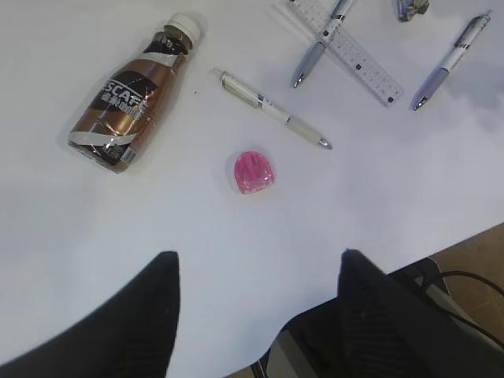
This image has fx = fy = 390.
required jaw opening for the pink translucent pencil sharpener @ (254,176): 3.6 centimetres.
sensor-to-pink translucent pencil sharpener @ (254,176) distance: 38.7 centimetres.
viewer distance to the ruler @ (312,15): 42.7 centimetres.
